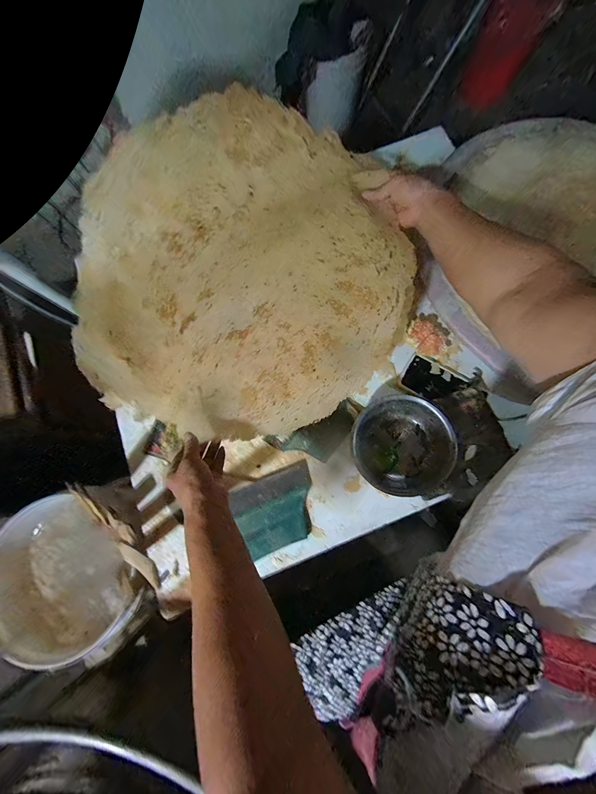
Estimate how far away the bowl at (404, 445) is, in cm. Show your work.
Endpoints: (351, 445), (457, 445)
True size: about 19.0 cm
Apparent size = 457 - 351 = 106 px
Focal length: about 270 px
Depth = focal length * true size / apparent size = 270 * 19.0 / 106 = 48.4 cm
